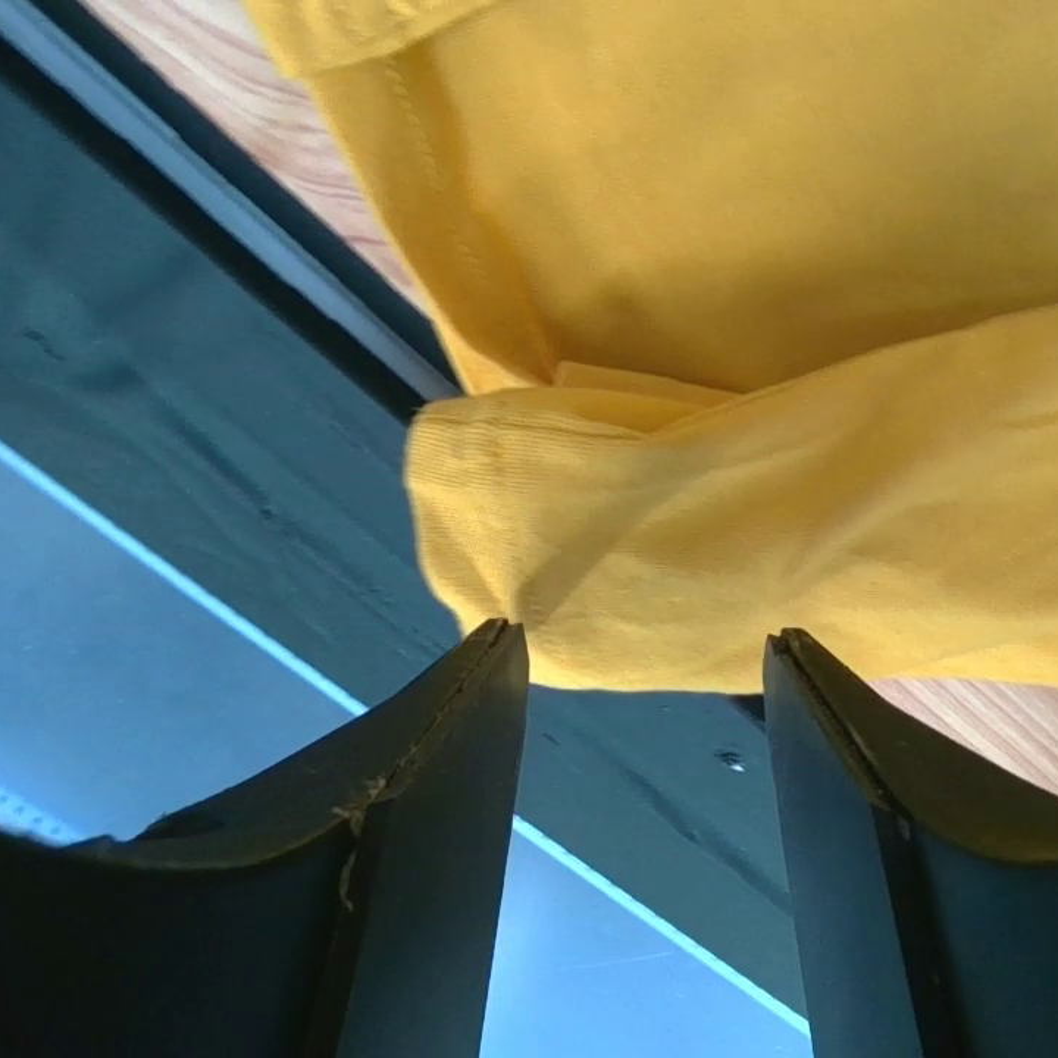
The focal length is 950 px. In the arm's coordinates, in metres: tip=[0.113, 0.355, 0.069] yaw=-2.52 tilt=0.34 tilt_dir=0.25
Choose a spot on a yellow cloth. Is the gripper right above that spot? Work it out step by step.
Yellow cloth: pixel (1017, 328)
Where the gripper would land: (649, 611)
Offset right in the image ≈ 0.046 m
Offset up in the image ≈ 0.036 m
Image right, in the arm's axes = (cos(yaw), sin(yaw)) = (cos(-2.52), sin(-2.52)) = (-0.813, -0.582)
Image up, in the arm's axes = (-sin(yaw), cos(yaw)) = (0.582, -0.813)
Move = offset right × image right + offset up × image up = 0.046 × (-0.813, -0.582) + 0.036 × (0.582, -0.813) = (-0.016, -0.056) m
New position = tip + move = (0.113, 0.355) + (-0.016, -0.056) = (0.097, 0.299) m
Length of the move = √((-0.016)² + (-0.056)²) = 0.058 m
Lined up (within 0.02 m)? 0.058 ≥ 0.02, so no
